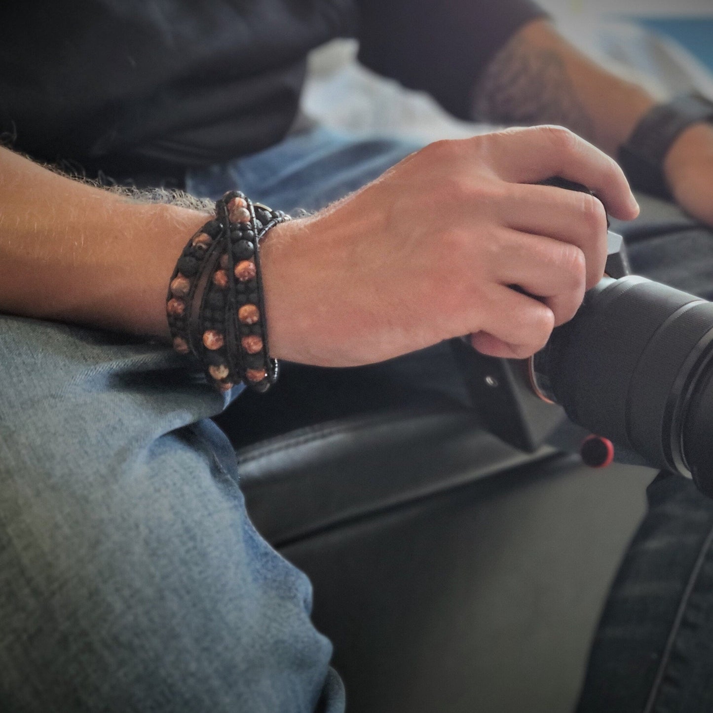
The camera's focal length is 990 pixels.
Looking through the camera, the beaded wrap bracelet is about 13 inches away.
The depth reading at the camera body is 15 inches.
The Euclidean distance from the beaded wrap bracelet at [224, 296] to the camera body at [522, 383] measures 5 inches.
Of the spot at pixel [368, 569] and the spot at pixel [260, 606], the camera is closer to the spot at pixel [260, 606].
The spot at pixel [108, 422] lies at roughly 12 inches from the camera.
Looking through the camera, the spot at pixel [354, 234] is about 13 inches away.
